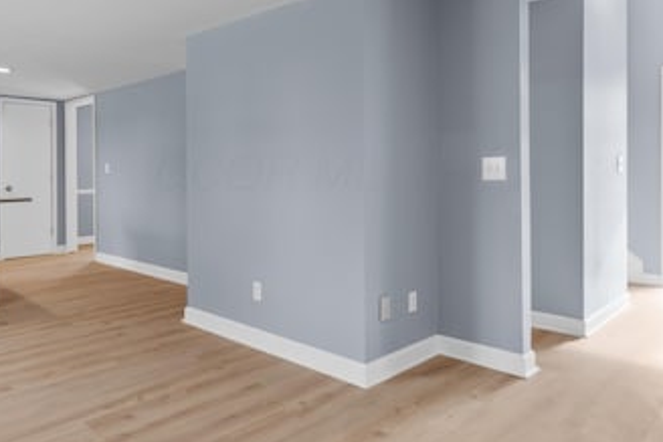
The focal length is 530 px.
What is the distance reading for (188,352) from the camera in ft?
11.1

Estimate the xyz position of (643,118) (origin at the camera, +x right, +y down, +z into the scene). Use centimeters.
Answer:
(299, -104, 538)

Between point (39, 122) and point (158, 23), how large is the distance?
4.60 m

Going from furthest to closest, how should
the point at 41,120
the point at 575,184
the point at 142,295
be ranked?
the point at 41,120 > the point at 142,295 > the point at 575,184

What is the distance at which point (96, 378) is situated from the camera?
2.93 meters

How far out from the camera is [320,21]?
9.63 ft

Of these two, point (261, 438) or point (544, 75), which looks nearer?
point (261, 438)

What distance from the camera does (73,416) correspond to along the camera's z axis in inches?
97.6

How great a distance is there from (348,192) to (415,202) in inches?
19.0

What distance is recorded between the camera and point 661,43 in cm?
521

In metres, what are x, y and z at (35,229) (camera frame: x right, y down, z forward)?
(-4.13, 0.09, 7.01)

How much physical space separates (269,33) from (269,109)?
19.1 inches

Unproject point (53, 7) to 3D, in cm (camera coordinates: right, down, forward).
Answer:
(-178, -137, 310)

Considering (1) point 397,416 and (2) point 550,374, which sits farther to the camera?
(2) point 550,374

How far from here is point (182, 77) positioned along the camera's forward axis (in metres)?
5.29

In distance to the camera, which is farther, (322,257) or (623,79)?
(623,79)

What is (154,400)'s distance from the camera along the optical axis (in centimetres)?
268

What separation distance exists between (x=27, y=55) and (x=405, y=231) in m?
3.69

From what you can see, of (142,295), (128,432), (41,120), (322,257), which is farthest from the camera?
(41,120)

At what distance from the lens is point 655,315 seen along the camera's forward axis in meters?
4.38

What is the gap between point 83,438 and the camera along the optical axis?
2.29 meters

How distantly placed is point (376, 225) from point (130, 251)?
413cm

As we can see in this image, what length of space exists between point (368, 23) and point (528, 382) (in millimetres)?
2108
